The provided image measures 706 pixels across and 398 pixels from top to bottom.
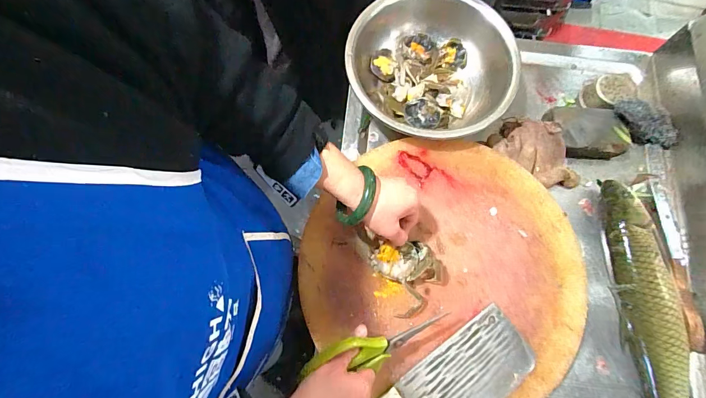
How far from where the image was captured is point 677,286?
1.740 ft

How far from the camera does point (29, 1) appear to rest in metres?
0.165

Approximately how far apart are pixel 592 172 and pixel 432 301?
1.277 ft

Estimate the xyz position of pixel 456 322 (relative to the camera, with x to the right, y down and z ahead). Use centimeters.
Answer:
(14.6, 17.4, 50.8)

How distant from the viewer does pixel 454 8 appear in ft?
2.073

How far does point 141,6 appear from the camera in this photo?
235mm

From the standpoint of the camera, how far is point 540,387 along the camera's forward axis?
0.487 meters

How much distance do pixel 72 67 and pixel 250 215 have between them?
248 millimetres

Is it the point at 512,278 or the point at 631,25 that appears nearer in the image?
the point at 512,278

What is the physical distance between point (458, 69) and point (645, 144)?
1.162ft

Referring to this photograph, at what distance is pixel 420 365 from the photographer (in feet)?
1.579

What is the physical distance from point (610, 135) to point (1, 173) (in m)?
0.727

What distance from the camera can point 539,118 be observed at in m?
0.641

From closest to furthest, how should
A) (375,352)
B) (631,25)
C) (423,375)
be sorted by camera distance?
(375,352) → (423,375) → (631,25)

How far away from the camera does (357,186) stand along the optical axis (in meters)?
0.409

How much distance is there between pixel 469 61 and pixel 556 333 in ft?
1.542

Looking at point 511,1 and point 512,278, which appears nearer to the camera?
point 512,278

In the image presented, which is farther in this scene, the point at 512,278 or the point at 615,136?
the point at 615,136

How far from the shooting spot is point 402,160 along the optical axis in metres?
0.571

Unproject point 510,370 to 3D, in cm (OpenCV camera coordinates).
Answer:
(21.3, 23.0, 48.6)

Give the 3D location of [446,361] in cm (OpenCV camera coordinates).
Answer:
(12.6, 22.0, 48.8)

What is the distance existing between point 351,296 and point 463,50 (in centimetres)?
47.9

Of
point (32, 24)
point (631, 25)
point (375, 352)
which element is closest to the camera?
point (32, 24)
